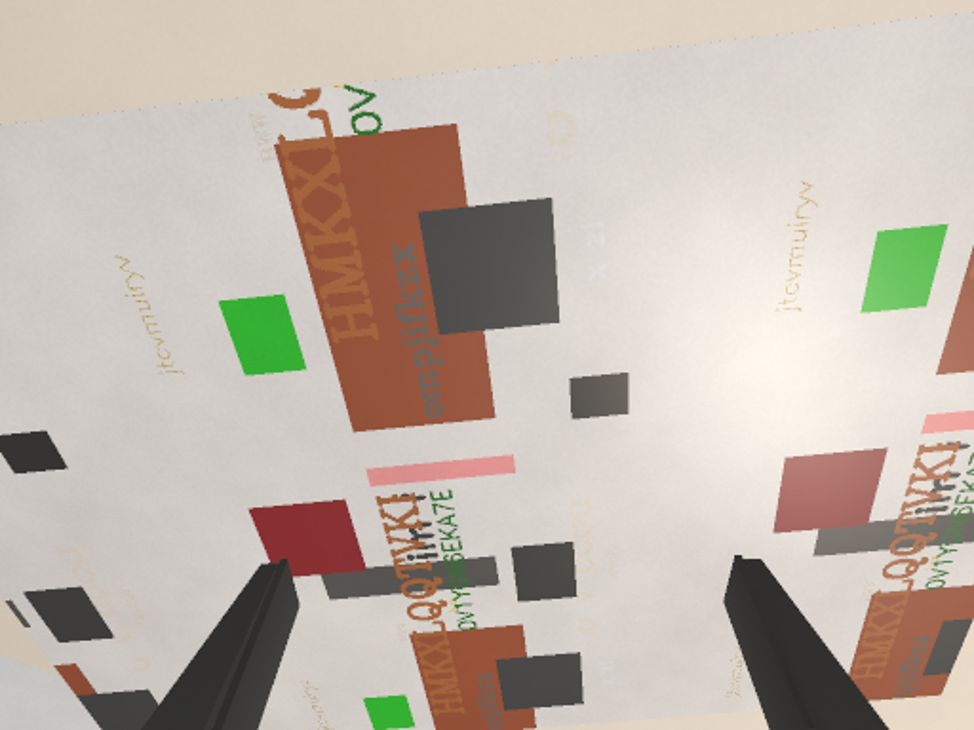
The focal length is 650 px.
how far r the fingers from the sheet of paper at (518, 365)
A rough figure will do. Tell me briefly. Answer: About 0.05 m from the sheet of paper at (518, 365).
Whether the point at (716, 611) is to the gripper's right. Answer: yes
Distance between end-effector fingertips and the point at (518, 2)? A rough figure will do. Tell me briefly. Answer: About 0.11 m straight-line.
